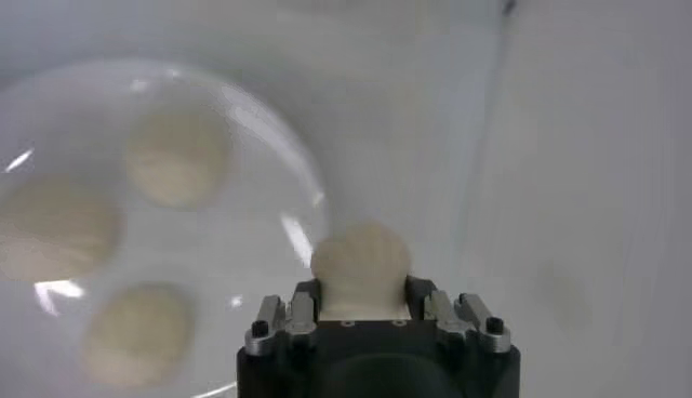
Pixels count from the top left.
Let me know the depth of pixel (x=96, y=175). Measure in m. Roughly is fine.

Approx. 0.31 meters

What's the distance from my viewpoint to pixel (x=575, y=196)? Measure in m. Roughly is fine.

Approx. 0.34 meters

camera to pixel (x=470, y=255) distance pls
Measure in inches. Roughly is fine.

Approx. 17 inches

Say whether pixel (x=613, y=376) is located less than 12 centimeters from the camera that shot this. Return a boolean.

False

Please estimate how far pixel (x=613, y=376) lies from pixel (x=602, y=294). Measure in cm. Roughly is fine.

Approx. 6 centimeters

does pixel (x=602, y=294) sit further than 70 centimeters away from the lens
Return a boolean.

False

